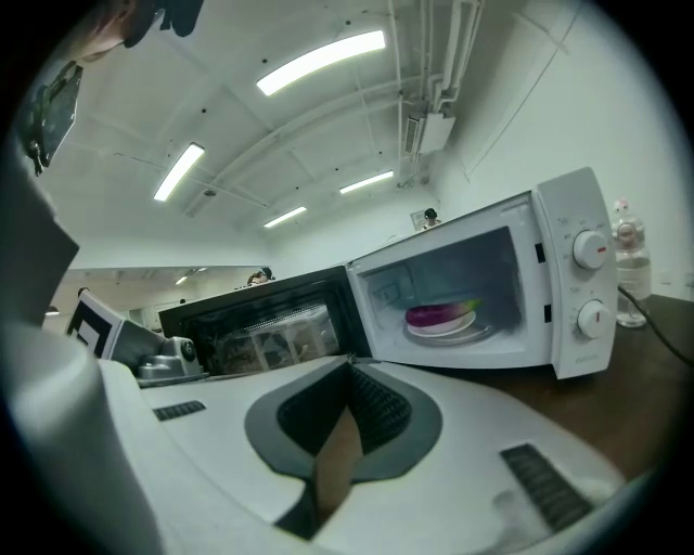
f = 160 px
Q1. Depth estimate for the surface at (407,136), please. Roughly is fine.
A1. ~88 in

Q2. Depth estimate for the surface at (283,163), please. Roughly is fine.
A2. ~107 in

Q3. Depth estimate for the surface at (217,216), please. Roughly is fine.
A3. ~137 in

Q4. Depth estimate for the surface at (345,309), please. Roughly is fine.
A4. ~13 in

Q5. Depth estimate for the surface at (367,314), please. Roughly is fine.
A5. ~14 in

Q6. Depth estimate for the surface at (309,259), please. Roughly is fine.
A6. ~186 in

